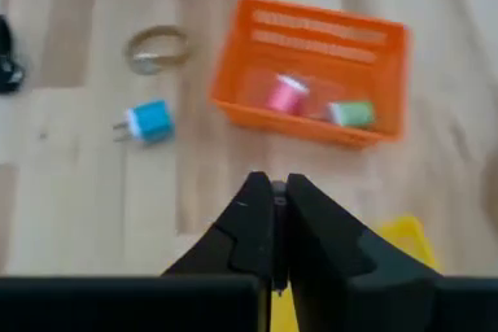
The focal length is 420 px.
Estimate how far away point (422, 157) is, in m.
0.37
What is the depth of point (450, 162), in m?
0.37
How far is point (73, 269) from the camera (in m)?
0.33
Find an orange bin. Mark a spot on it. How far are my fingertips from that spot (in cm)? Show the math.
Where the fingertips would meet: pixel (279, 192), depth ≈ 10.9 cm
Orange bin: pixel (339, 51), depth ≈ 39.9 cm
Forward = object depth - fingertip depth = 39.9 - 10.9 = 29.0 cm
Right of the fingertips ≈ 8.5 cm
Down from the fingertips ≈ -8.4 cm
Straight-line distance = √(forward² + right² + down²) = √(29.0² + 8.5² + (-8.4)²) = 31.4 cm
